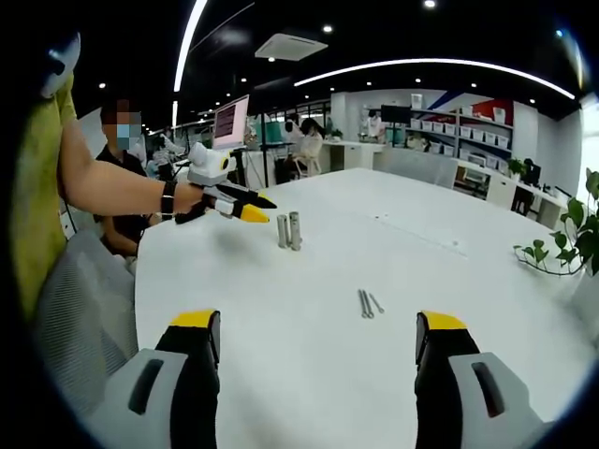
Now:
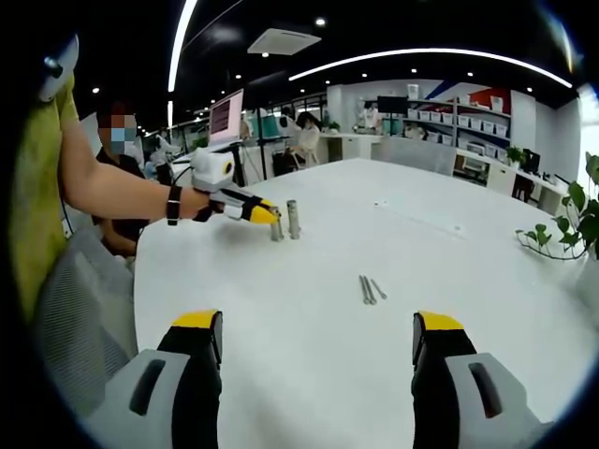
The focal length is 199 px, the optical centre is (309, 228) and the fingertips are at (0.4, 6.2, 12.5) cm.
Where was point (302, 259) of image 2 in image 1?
[302, 270]
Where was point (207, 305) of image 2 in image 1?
[206, 305]
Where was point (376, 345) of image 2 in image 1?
[373, 357]
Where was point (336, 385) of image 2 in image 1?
[333, 393]
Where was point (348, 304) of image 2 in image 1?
[346, 317]
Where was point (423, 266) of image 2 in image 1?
[421, 280]
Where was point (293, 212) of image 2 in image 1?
[295, 224]
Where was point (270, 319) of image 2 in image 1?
[269, 327]
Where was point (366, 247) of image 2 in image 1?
[365, 261]
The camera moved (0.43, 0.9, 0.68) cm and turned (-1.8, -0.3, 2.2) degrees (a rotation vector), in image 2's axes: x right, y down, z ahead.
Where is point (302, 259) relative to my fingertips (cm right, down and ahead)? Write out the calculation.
Match in image 1: (302, 270)
Lens distortion: small
Without the rotation = (302, 270) rotated by (1.8, 0.3, -2.2) degrees = (305, 264)
Shift in y = 264 - 259 = 5 px, too small to triangulate
Estimated depth ≈ 32.4 cm
Right of the camera ≈ -1.1 cm
Down from the camera ≈ 5.2 cm
From the fingertips = (right, down, depth) - fingertips = (-1.1, 5.2, 32.4) - (0.4, 6.2, 12.5) = (-1.5, -1.0, 19.9) cm
Between the fingers? no
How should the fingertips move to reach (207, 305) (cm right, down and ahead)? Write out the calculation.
Match in image 1: (206, 305)
Lens distortion: too large to triangulate
Estimated depth ≈ 23.7 cm
Right of the camera ≈ -14.4 cm
Down from the camera ≈ 10.9 cm
From the fingertips = (right, down, depth) - fingertips = (-14.4, 10.9, 23.7) - (0.4, 6.2, 12.5) = (-14.8, 4.7, 11.2) cm
Between the fingers? no
